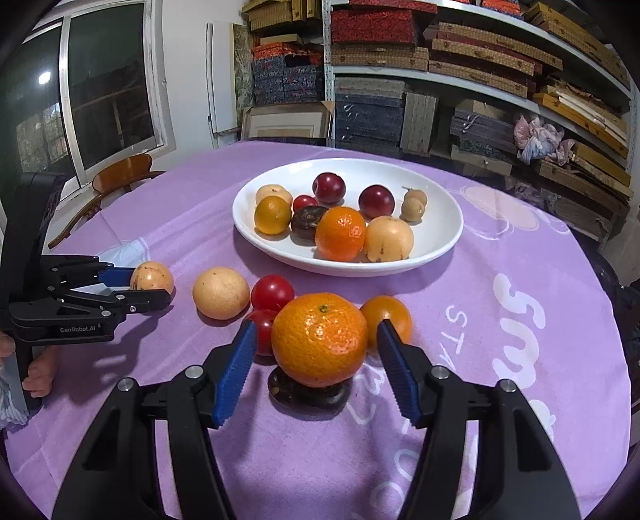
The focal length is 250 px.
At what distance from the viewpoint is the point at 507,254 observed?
230 millimetres

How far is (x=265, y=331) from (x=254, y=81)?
1.85 m

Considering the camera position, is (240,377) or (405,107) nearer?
(240,377)

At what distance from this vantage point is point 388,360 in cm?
9.5

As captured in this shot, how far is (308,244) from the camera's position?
0.24m

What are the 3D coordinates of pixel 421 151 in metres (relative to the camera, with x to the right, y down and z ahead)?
(0.579, -0.615, 1.166)

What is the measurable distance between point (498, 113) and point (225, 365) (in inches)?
59.45

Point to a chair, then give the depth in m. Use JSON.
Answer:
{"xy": [119, 181], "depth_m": 0.770}

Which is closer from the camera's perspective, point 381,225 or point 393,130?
point 381,225

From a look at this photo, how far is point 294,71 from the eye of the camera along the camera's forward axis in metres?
1.21

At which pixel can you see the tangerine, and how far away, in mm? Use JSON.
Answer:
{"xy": [320, 338], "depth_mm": 100}

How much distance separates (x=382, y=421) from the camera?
0.12m

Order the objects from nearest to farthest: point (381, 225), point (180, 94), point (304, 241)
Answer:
point (381, 225), point (304, 241), point (180, 94)

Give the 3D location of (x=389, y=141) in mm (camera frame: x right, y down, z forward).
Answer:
(408, -688, 1216)

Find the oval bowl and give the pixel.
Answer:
(440, 245)

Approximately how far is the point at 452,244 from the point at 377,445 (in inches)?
6.51

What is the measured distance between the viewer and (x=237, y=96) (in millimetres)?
1339

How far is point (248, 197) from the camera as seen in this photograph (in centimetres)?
27.9

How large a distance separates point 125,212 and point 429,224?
50.6cm

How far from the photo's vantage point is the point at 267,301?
0.544 ft
